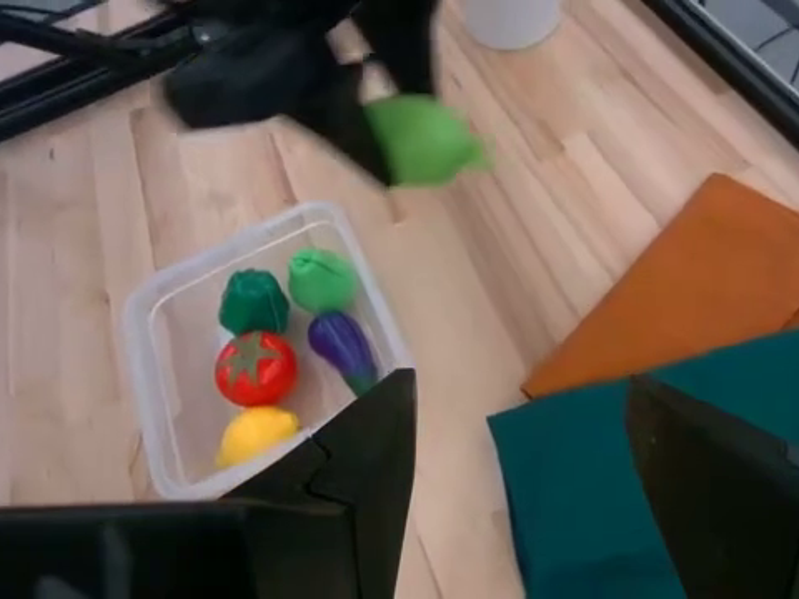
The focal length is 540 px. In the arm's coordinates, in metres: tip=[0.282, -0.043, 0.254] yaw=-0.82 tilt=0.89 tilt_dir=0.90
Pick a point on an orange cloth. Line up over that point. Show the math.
Orange cloth: pixel (733, 280)
Spot straight below the gripper: (556, 539)
Gap right in the image: about 0.136 m
Gap up in the image: about 0.168 m
Image right, in the arm's axes = (cos(yaw), sin(yaw)) = (cos(-0.82), sin(-0.82)) = (0.682, -0.731)
Image up, in the arm's axes = (-sin(yaw), cos(yaw)) = (0.731, 0.682)
Move = gap right * image right + gap up * image up = 0.136 * (0.682, -0.731) + 0.168 * (0.731, 0.682) = (0.216, 0.015) m
Target = tip + move = (0.282, -0.043) + (0.216, 0.015) = (0.498, -0.028) m
Length of the move = sqrt(0.216^2 + 0.015^2) = 0.217 m
Lined up before the move (within 0.02 m)? 0.217 >= 0.02, so no
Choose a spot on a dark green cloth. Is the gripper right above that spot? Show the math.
Dark green cloth: pixel (793, 381)
Spot straight below the gripper: (556, 539)
Gap right in the image: about 0.152 m
Gap up in the image: about 0.088 m
Image right, in the arm's axes = (cos(yaw), sin(yaw)) = (cos(-0.82), sin(-0.82)) = (0.682, -0.731)
Image up, in the arm's axes = (-sin(yaw), cos(yaw)) = (0.731, 0.682)
Move = gap right * image right + gap up * image up = 0.152 * (0.682, -0.731) + 0.088 * (0.731, 0.682) = (0.168, -0.051) m
Target = tip + move = (0.282, -0.043) + (0.168, -0.051) = (0.450, -0.094) m
Length of the move = sqrt(0.168^2 + (-0.051)^2) = 0.176 m
Lined up (within 0.02 m)? 0.176 >= 0.02, so no
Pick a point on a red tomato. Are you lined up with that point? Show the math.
Red tomato: pixel (257, 371)
Spot straight below the gripper: (556, 539)
Gap right in the image: about -0.190 m
Gap up in the image: about 0.102 m
Image right, in the arm's axes = (cos(yaw), sin(yaw)) = (cos(-0.82), sin(-0.82)) = (0.682, -0.731)
Image up, in the arm's axes = (-sin(yaw), cos(yaw)) = (0.731, 0.682)
Move = gap right * image right + gap up * image up = -0.190 * (0.682, -0.731) + 0.102 * (0.731, 0.682) = (-0.055, 0.208) m
Target = tip + move = (0.282, -0.043) + (-0.055, 0.208) = (0.227, 0.165) m
Length of the move = sqrt((-0.055)^2 + 0.208^2) = 0.215 m
Lined up (within 0.02 m)? 0.215 >= 0.02, so no
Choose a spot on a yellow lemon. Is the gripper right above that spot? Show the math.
Yellow lemon: pixel (263, 425)
Spot straight below the gripper: (556, 539)
Gap right in the image: about -0.183 m
Gap up in the image: about 0.068 m
Image right, in the arm's axes = (cos(yaw), sin(yaw)) = (cos(-0.82), sin(-0.82)) = (0.682, -0.731)
Image up, in the arm's axes = (-sin(yaw), cos(yaw)) = (0.731, 0.682)
Move = gap right * image right + gap up * image up = -0.183 * (0.682, -0.731) + 0.068 * (0.731, 0.682) = (-0.075, 0.180) m
Target = tip + move = (0.282, -0.043) + (-0.075, 0.180) = (0.207, 0.137) m
Length of the move = sqrt((-0.075)^2 + 0.180^2) = 0.195 m
Lined up (within 0.02 m)? 0.195 >= 0.02, so no
